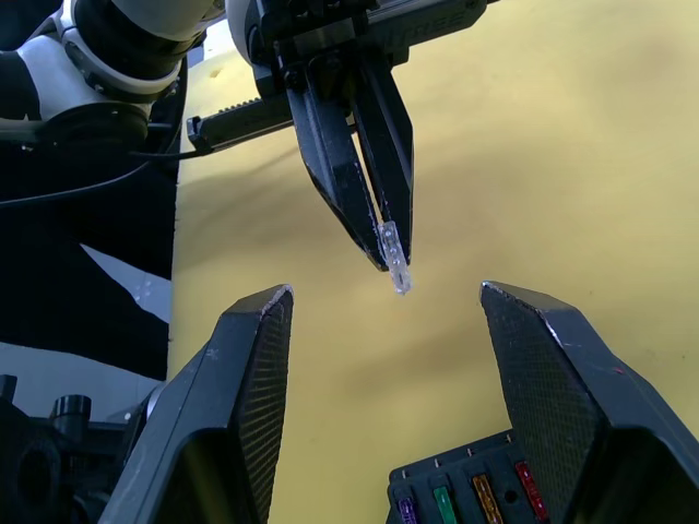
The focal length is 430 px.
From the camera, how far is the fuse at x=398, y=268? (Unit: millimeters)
113 millimeters

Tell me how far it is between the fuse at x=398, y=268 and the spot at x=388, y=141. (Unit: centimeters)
4.0 centimeters

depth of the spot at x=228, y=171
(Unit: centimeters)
36.9 centimeters

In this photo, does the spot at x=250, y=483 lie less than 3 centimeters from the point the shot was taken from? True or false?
false

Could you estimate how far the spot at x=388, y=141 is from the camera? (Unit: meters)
0.128 meters

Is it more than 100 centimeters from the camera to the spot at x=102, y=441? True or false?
false

